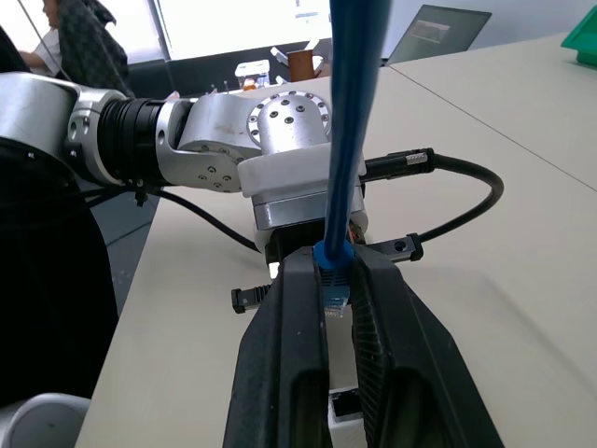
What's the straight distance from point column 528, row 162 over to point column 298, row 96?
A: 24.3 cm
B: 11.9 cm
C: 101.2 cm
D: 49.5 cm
A: 24.3 cm
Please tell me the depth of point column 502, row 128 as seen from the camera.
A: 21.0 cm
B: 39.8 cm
B: 39.8 cm
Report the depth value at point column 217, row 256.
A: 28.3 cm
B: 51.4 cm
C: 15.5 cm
A: 28.3 cm
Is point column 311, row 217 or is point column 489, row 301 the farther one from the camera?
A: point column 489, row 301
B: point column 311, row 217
A: point column 489, row 301
